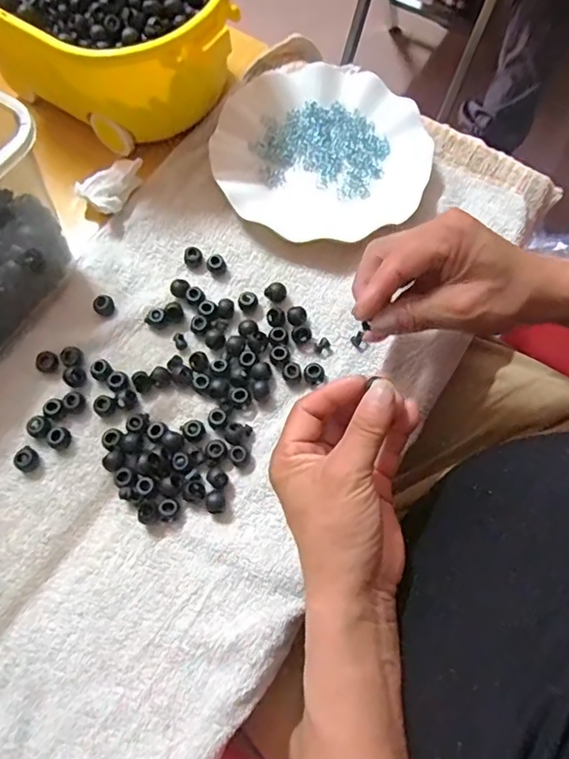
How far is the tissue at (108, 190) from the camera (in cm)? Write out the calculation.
Endpoints: (77, 196), (142, 160)
Physical size ≈ 6.2 cm
Size in the image = √((142 − 77)² + (196 − 160)²) = 74 px
Focal length ≈ 530 px
Depth = focal length × physical size ÷ size in the image = 530 × 6.2 ÷ 74 = 44.4 cm
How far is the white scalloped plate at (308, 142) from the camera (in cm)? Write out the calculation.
Endpoints: (208, 152), (434, 152)
Physical size ≈ 19.7 cm
Size in the image = 434 − 208 = 226 px
Depth = focal length × physical size ÷ size in the image = 530 × 19.7 ÷ 226 = 46.2 cm
